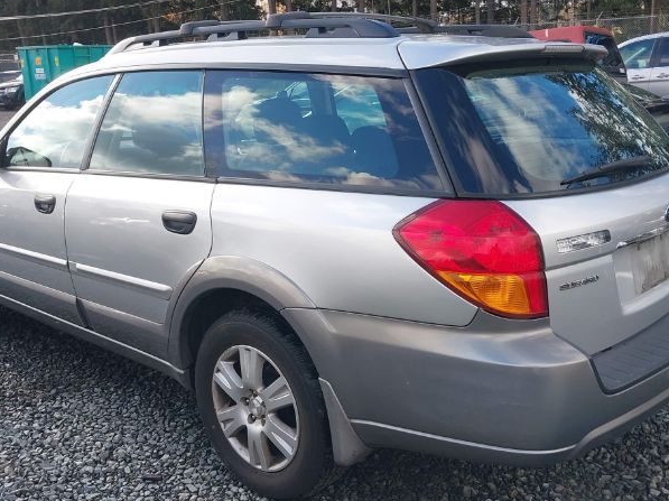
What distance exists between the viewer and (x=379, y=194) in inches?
98.2

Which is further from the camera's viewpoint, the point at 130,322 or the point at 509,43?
the point at 130,322

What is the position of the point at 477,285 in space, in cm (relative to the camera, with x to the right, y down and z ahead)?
(43, 10, 227)

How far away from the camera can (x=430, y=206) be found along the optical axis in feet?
7.75

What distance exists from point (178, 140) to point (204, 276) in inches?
26.4

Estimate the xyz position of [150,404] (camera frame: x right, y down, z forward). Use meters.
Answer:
(-0.95, 0.79, 3.85)

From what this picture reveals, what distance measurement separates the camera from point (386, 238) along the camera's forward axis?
238cm

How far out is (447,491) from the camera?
298cm

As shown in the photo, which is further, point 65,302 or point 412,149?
point 65,302

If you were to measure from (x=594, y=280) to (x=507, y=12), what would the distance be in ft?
163

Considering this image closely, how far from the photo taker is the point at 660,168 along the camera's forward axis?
114 inches

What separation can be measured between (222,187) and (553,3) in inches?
2114

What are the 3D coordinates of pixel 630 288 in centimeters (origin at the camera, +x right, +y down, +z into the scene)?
(98, 13, 253)

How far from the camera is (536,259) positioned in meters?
2.26

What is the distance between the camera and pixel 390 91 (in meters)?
2.58

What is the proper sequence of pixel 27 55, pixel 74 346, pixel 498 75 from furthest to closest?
pixel 27 55
pixel 74 346
pixel 498 75

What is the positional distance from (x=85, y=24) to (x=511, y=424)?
60.4 metres

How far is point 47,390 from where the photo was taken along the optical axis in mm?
4048

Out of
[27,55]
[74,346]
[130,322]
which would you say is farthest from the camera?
[27,55]

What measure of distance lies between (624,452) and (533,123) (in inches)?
60.4

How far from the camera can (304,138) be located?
282 cm

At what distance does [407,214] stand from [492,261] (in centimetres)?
31

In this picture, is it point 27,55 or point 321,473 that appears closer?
point 321,473
